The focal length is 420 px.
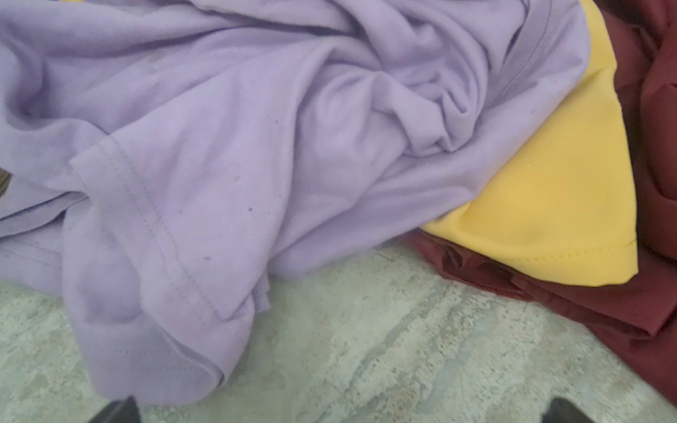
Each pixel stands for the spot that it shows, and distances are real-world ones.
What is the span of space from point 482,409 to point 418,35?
0.166 metres

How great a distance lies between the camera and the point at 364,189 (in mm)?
204

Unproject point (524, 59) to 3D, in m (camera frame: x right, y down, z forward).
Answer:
(0.097, -0.075, 0.213)

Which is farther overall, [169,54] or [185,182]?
[169,54]

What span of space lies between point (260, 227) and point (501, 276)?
0.125 m

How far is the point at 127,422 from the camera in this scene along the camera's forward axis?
3.60 inches

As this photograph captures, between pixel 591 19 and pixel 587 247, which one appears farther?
pixel 591 19

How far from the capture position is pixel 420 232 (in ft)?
0.707

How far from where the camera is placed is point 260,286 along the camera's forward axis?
194 millimetres

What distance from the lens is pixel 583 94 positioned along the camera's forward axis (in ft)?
0.684

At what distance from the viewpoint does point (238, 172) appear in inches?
7.34

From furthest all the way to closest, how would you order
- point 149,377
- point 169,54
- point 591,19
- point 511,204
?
point 591,19, point 169,54, point 511,204, point 149,377

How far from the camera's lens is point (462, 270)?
0.697 feet

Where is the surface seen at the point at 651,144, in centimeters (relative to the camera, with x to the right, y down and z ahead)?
(14.2, -2.9, 18.7)

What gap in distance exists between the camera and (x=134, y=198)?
0.593 ft

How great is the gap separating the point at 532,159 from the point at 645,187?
5.1cm

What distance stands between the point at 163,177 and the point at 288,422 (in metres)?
0.113

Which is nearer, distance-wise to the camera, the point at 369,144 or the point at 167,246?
the point at 167,246

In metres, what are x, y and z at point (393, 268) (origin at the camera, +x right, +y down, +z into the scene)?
(0.030, 0.028, 0.233)

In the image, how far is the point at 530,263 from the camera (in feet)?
0.637

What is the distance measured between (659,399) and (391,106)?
169 mm

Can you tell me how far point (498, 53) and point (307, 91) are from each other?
0.324ft

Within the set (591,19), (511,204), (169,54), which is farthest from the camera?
(591,19)
